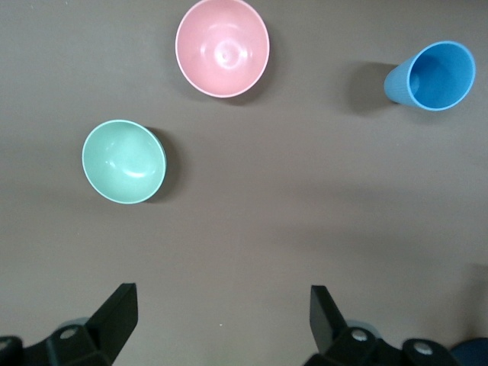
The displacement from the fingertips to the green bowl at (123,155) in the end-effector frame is 199 millimetres left, 68 millimetres up and 360 millimetres forward.
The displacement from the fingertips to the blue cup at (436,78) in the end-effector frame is 290 millimetres right, 182 millimetres up and 281 millimetres forward.
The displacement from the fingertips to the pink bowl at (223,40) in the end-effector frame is 22 millimetres left, 248 millimetres up and 322 millimetres forward.
